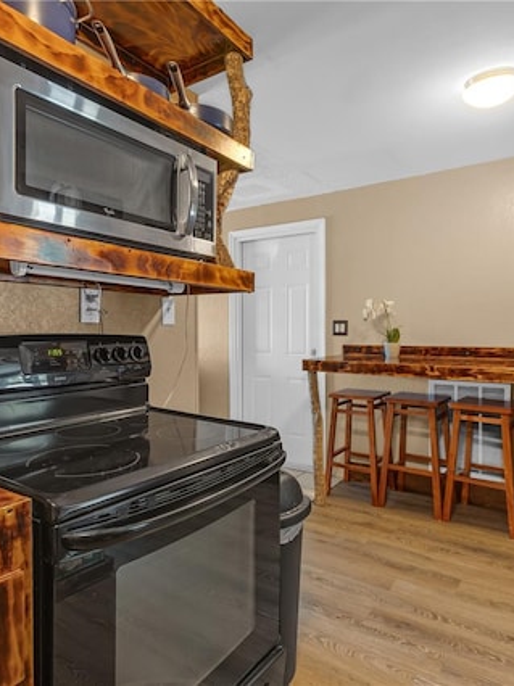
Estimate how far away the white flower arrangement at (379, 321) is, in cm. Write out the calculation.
Endpoints: (383, 299), (383, 342)
Real span ≈ 33.1 cm
Span in the image = 342 − 299 = 43 px
Focal length ≈ 460 px
Depth = focal length × real span / span in the image = 460 × 33.1 / 43 = 354.1 cm
